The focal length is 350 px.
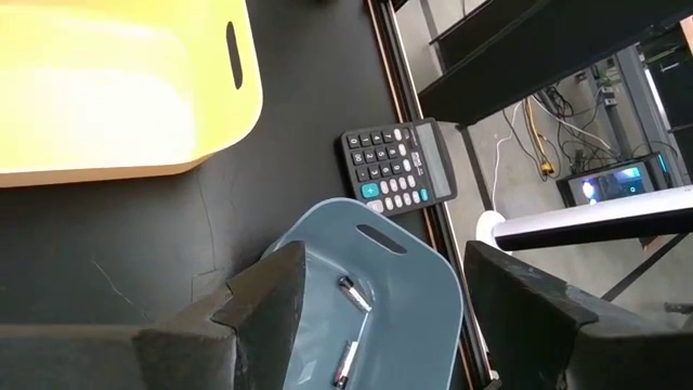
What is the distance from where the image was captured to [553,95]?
288.0 centimetres

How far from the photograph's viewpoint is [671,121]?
2862 millimetres

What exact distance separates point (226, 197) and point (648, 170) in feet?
9.415

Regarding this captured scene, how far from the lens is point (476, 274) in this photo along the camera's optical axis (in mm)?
99

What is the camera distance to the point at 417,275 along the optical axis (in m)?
0.370

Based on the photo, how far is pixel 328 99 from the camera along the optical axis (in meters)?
0.471

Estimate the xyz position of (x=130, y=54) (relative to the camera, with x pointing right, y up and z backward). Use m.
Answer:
(-0.214, 0.139, -0.340)

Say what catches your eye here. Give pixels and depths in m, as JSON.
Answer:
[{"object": "blue bin", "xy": [417, 284], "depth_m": 0.375}]

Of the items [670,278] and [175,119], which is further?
[670,278]

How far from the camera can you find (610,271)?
272.4cm

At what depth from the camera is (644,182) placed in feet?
7.562

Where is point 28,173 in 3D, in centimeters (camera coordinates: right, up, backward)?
(-20.9, 1.5, -22.6)

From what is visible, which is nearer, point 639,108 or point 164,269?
point 164,269

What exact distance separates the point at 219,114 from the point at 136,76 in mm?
95

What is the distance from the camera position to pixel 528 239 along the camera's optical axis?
69.63 inches

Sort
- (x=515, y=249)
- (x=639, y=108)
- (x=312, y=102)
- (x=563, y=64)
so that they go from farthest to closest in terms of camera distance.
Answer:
(x=639, y=108) → (x=515, y=249) → (x=563, y=64) → (x=312, y=102)

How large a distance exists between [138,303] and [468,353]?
0.429 meters

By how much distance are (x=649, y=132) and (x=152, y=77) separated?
12.542 feet
